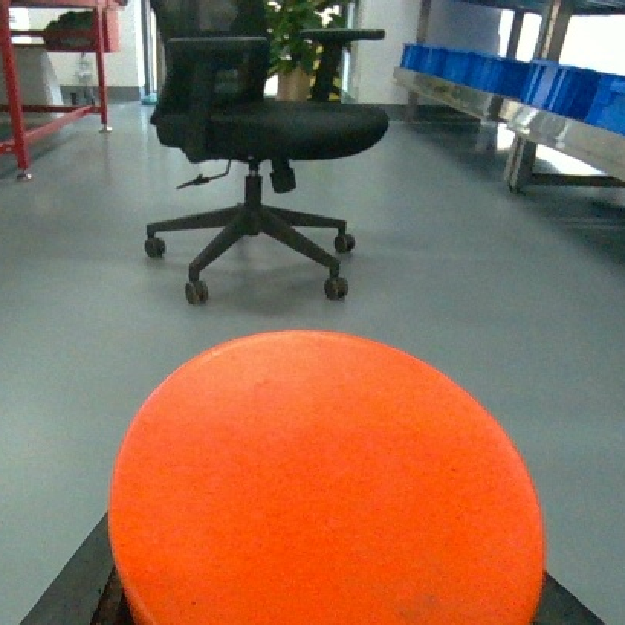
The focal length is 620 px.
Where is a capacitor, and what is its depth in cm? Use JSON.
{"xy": [329, 521], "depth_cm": 6.3}
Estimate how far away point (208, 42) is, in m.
1.306
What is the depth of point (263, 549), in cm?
6.2
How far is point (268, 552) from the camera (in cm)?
6.2
